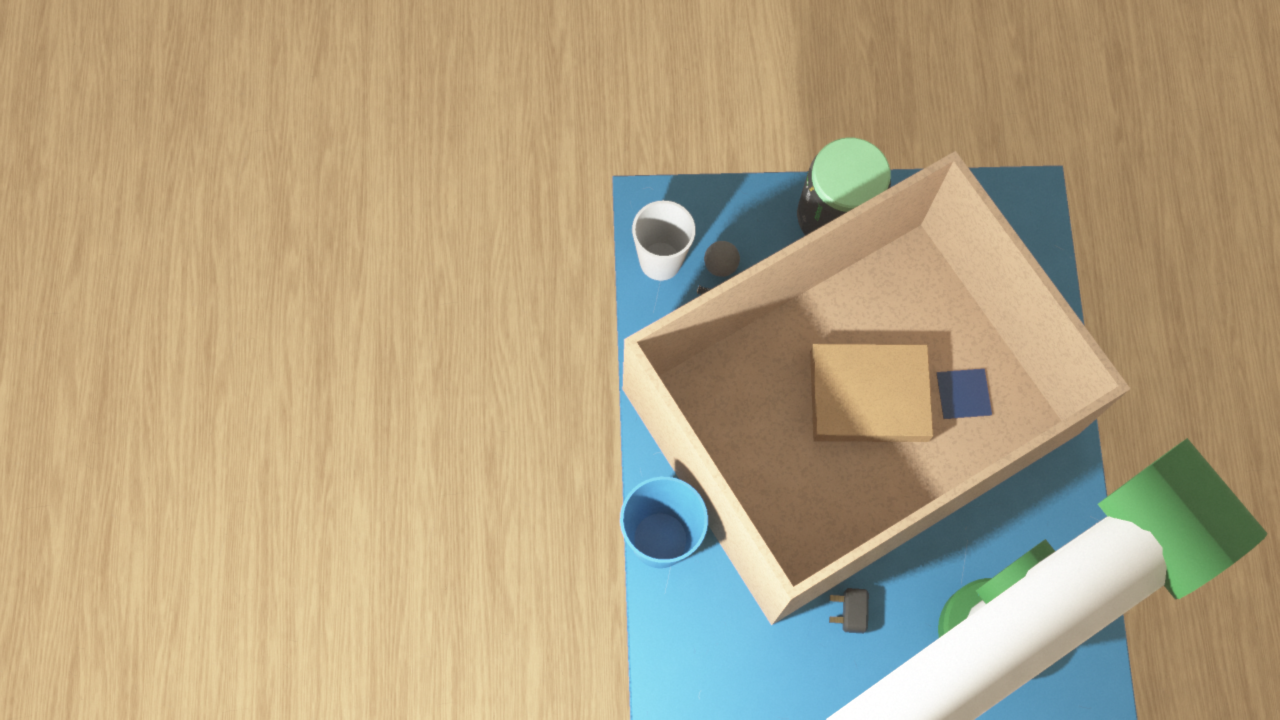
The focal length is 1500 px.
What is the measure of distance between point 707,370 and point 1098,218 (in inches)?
43.25

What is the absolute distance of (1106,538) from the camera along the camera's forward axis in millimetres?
1094

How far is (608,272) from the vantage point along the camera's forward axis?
7.963ft

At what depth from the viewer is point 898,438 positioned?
5.299 ft

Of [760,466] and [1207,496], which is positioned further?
[760,466]

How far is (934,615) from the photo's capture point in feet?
5.168

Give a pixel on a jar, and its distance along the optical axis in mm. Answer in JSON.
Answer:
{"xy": [841, 181], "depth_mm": 1596}

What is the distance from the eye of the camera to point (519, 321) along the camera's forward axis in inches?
94.40

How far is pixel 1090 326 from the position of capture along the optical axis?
241.7cm

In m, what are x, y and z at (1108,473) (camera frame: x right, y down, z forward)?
(0.730, 0.177, 2.342)

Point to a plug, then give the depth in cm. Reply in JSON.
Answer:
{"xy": [852, 610], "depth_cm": 155.2}

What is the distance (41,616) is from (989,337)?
145.7 centimetres

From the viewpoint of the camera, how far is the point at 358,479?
2312mm

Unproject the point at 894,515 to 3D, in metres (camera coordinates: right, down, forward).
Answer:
(0.272, 0.166, 1.604)

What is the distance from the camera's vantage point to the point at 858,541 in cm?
159.5

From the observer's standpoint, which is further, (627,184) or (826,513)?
(627,184)

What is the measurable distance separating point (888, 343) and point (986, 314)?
0.116 meters

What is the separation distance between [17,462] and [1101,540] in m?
1.772
